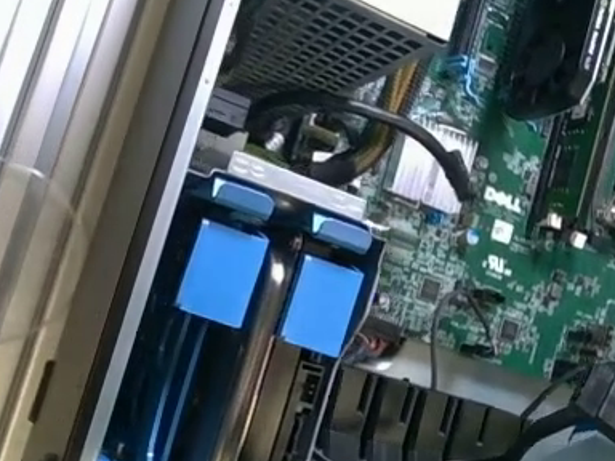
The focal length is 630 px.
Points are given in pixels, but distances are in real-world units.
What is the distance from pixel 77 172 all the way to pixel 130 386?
0.152 metres

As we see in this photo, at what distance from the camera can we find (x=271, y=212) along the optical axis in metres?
0.195

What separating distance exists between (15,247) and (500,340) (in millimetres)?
279

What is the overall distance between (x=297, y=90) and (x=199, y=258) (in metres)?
0.110

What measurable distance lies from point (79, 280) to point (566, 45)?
0.886 feet

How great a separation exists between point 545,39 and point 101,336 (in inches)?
11.44

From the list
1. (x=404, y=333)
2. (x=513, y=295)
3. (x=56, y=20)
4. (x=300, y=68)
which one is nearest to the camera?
(x=300, y=68)

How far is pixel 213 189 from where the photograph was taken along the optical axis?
0.177m

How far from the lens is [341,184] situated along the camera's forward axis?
0.894ft

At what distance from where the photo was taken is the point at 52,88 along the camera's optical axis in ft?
1.027

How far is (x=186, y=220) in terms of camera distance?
180 mm

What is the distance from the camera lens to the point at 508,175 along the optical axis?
0.388m

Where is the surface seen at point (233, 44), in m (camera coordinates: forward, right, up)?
(0.199, -0.024, 0.059)

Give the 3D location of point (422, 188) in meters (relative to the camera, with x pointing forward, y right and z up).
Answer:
(0.353, 0.061, 0.023)

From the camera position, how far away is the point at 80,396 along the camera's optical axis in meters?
0.153

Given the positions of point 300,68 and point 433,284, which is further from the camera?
point 433,284

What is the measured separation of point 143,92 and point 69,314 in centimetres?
11.4

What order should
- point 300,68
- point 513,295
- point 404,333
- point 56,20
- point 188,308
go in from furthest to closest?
point 513,295 → point 404,333 → point 56,20 → point 300,68 → point 188,308

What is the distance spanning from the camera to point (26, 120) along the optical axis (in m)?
0.308

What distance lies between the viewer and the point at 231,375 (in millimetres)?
190

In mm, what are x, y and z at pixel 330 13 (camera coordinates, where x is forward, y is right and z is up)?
(195, 7, 66)

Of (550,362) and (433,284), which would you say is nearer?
(433,284)

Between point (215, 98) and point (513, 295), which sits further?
point (513, 295)
